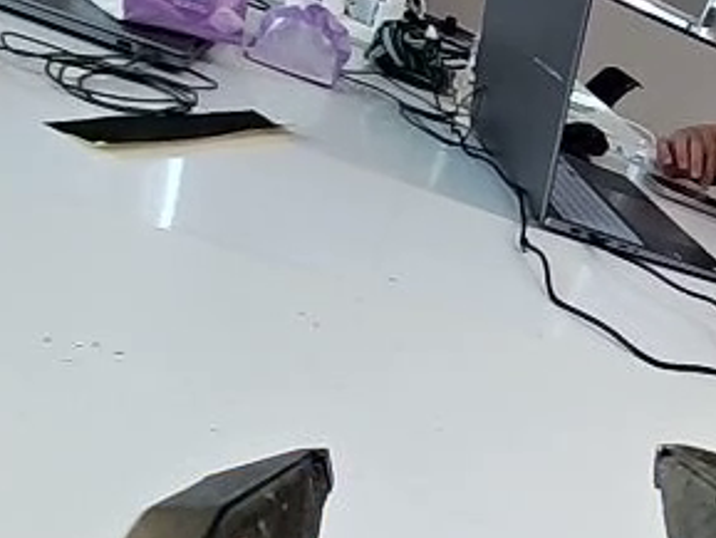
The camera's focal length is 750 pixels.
The range from the camera to the spot at pixel (429, 402) is 0.363 m.
The distance from the camera to the spot at pixel (179, 502) is 0.076 m.
The Euclidean distance from the spot at pixel (660, 179) to the spot at pixel (429, 402) measures 0.886 m.
From the lens, the spot at pixel (286, 23) is about 0.885 m away.
The 3D distance between the spot at pixel (35, 435) and the spot at pixel (291, 477) comes to 0.207 m.
In terms of distance to the camera, between the spot at pixel (291, 477) and the spot at pixel (660, 179) the larger belongs to the spot at pixel (660, 179).
Of the spot at pixel (35, 435) and the spot at pixel (211, 130), the one nearer the lens is the spot at pixel (35, 435).
